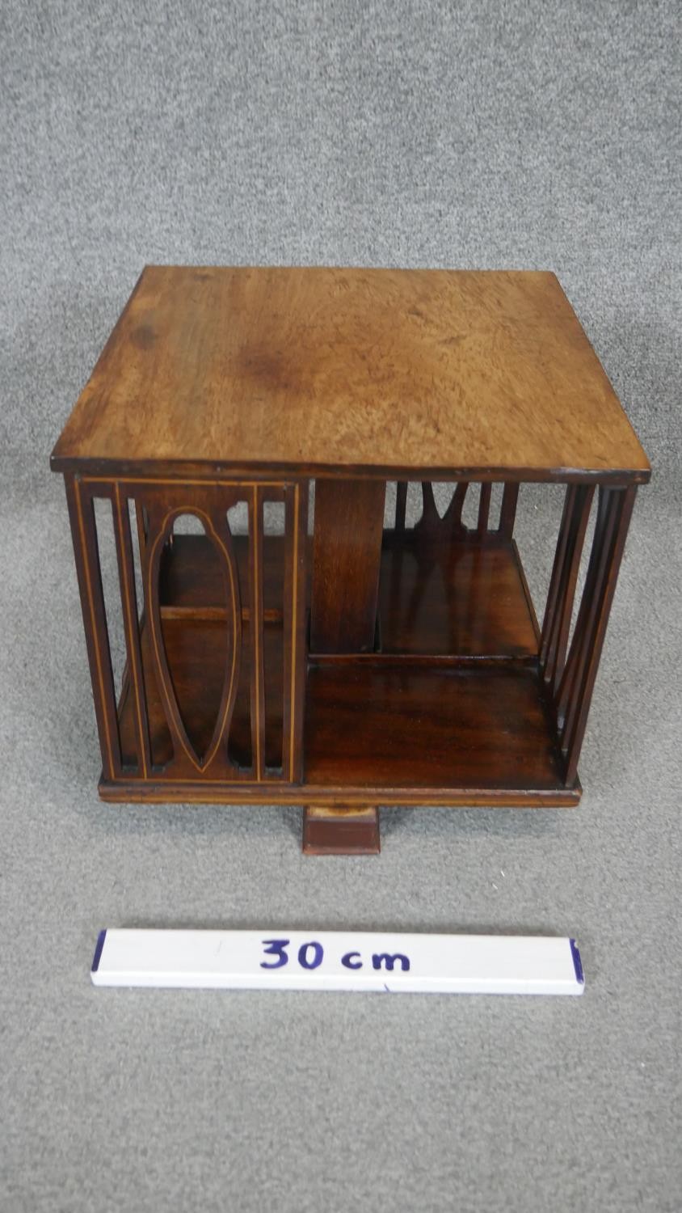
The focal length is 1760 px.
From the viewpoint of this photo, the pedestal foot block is 115.7 cm away.
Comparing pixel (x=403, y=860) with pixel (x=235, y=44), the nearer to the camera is pixel (x=403, y=860).
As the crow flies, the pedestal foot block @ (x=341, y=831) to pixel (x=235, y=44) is 65.9 cm.
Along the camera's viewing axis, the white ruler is 107.9 cm out.
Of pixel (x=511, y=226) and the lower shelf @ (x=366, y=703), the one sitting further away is pixel (x=511, y=226).
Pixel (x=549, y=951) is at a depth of 108.9 cm.
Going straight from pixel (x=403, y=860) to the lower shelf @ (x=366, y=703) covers 11.4 cm.
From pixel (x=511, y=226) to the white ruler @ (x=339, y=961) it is 70.3 cm.
